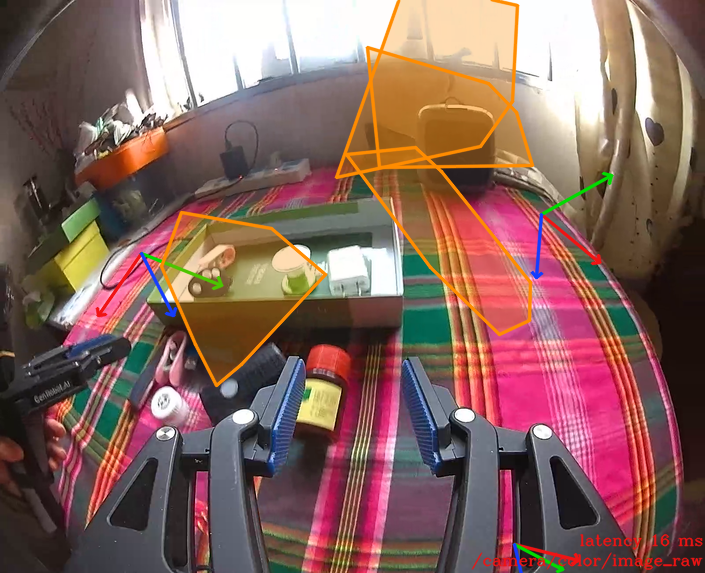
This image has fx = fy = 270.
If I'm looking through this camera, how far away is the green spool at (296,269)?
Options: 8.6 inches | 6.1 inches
8.6 inches

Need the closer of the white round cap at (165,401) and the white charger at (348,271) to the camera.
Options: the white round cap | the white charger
the white round cap

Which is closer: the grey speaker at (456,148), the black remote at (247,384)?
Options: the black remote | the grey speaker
the black remote

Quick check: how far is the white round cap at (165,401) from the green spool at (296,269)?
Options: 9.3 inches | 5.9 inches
5.9 inches

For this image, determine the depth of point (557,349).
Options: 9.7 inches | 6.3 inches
6.3 inches

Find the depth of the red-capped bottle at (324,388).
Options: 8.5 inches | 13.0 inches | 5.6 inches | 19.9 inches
5.6 inches

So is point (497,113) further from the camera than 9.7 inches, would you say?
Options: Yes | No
Yes

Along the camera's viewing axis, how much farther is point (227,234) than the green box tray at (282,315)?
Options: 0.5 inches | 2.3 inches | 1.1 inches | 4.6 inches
4.6 inches

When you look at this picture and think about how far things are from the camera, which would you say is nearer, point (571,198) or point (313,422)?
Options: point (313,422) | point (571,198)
point (313,422)

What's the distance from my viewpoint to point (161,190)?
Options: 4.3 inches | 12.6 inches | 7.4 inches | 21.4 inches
21.4 inches

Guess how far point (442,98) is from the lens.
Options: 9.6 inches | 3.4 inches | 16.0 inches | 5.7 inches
16.0 inches

